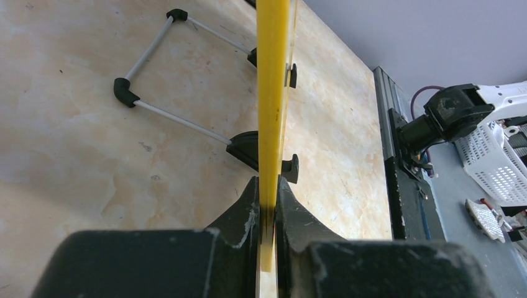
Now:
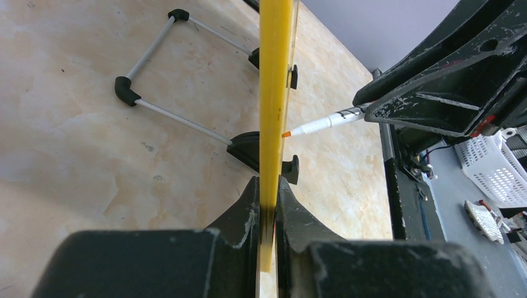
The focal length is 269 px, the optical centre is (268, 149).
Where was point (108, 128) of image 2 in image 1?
[106, 129]
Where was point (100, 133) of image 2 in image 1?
[98, 134]
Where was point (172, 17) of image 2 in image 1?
[171, 17]
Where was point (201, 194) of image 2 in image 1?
[199, 194]
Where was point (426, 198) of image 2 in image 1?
[426, 197]
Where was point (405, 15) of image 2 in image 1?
[406, 13]
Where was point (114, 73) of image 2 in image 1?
[112, 73]
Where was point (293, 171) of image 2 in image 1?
[293, 170]
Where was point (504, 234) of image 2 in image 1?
[506, 233]
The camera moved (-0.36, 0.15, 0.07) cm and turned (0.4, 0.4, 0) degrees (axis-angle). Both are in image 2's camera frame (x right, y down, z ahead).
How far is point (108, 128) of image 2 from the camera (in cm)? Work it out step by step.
Same point in image 1: (106, 129)
Lens distortion: small
Corrected for the turn = (106, 129) rotated by (-0.4, -0.4, 0) degrees = (104, 131)
Disparity in x = 104 − 108 = -4 px, too small to triangulate
Estimated depth ≈ 18.7 cm
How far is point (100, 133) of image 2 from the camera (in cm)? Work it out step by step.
Same point in image 1: (98, 134)
Lens distortion: small
Corrected for the turn = (98, 134) rotated by (-0.4, -0.4, 0) degrees = (95, 136)
Disparity in x = 95 − 100 = -5 px, too small to triangulate
Estimated depth ≈ 18.2 cm
